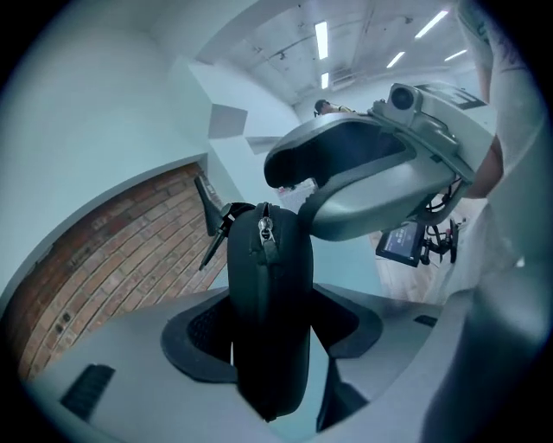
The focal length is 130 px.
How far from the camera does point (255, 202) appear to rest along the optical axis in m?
0.948

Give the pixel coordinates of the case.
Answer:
(267, 303)
